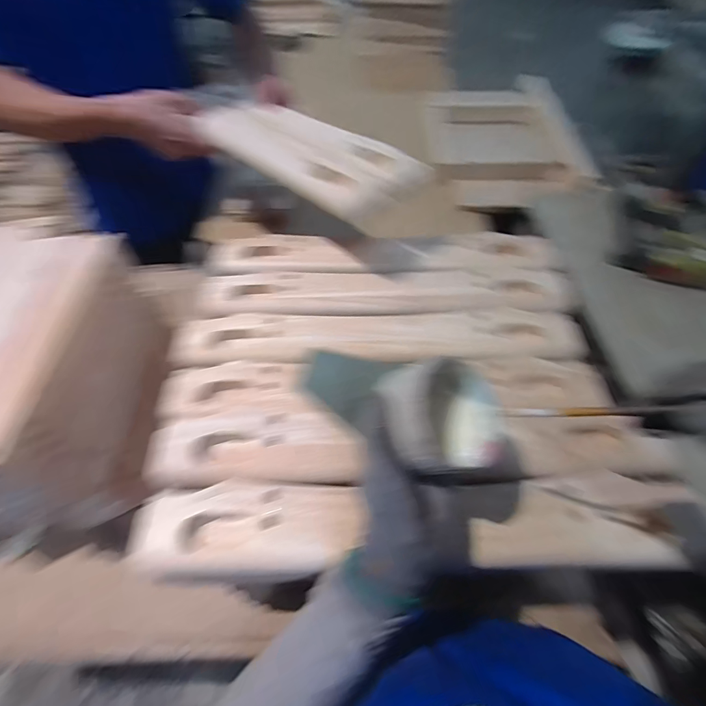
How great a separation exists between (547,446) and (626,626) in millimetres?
812

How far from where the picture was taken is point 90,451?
1.288 ft

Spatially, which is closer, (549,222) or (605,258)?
(605,258)

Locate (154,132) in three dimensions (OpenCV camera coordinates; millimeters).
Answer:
(-289, -320, 533)

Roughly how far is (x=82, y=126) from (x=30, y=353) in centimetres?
37.1

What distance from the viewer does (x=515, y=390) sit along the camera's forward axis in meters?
0.420

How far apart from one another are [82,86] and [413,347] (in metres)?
0.789

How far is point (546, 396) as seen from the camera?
41.1cm

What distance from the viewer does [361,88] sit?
4.105ft

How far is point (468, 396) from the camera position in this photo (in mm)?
287

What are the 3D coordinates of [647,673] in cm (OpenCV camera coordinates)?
(63.3, 68.9, 78.9)

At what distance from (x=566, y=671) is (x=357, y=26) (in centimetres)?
158.9

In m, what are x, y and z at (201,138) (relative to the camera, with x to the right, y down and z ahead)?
(-0.222, -0.316, 0.539)

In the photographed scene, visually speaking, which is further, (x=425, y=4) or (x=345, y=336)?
(x=425, y=4)

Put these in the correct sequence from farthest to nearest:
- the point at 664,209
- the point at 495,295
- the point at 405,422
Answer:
the point at 664,209 → the point at 495,295 → the point at 405,422

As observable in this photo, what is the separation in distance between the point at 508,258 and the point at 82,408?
563mm

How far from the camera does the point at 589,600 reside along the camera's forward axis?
46.7cm

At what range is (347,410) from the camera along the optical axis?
25.7cm

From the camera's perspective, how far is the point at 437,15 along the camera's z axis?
47.68 inches

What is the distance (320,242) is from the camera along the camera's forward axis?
55.7 centimetres

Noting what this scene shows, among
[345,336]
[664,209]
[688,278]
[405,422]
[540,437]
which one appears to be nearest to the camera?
[405,422]

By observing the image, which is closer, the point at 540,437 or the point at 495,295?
the point at 540,437

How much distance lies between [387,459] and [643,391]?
427 mm
